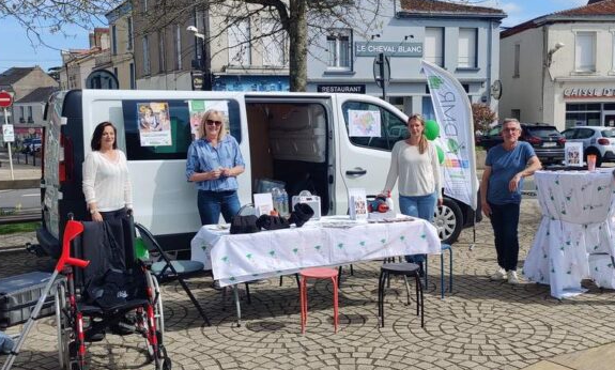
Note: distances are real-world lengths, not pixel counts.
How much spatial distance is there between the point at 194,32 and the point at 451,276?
60.0 feet

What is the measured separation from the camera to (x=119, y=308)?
4.33 metres

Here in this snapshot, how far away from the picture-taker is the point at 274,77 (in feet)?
89.4

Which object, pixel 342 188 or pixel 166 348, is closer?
pixel 166 348

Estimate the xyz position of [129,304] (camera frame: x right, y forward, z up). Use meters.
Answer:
(-1.15, 4.37, -0.77)

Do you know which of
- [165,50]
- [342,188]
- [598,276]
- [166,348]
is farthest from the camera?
[165,50]

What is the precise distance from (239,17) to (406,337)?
7.90m

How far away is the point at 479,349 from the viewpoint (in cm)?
494

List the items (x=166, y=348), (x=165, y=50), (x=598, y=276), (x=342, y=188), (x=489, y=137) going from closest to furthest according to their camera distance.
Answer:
(x=166, y=348) < (x=598, y=276) < (x=342, y=188) < (x=489, y=137) < (x=165, y=50)

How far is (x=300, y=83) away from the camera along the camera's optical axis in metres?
10.9

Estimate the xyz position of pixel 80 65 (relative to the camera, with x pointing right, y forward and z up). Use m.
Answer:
(-18.29, 54.83, 9.62)

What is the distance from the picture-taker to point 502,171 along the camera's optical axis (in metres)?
6.63

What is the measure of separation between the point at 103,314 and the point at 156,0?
8318 millimetres

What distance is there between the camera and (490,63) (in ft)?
97.9

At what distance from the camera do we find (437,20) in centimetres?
2932

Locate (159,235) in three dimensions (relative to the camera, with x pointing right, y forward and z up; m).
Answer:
(-1.54, 7.08, -0.53)

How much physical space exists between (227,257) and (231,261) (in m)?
0.05

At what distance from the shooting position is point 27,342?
17.4ft

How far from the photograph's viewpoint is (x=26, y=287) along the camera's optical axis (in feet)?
19.2

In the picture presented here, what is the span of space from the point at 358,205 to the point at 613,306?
2.48 metres

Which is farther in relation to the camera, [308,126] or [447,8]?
[447,8]

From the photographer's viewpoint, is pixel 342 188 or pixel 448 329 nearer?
pixel 448 329

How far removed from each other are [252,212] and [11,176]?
18.2 metres
